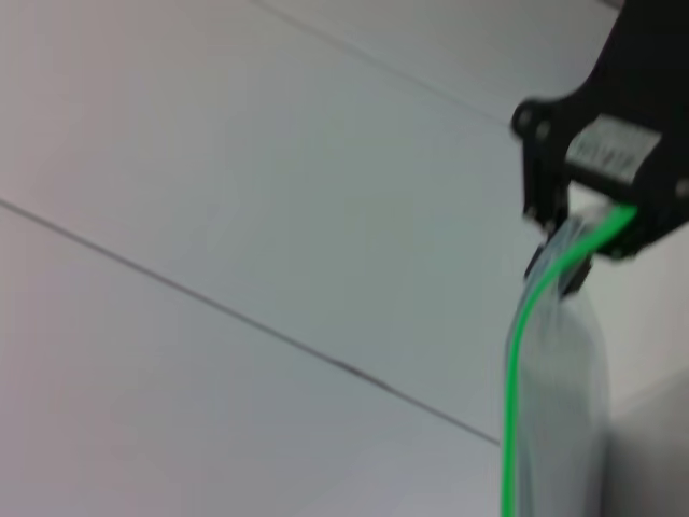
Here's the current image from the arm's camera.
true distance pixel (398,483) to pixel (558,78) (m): 0.515
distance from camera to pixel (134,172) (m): 0.545
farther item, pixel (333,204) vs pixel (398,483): pixel (333,204)
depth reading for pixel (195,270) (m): 0.521
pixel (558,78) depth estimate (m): 0.770
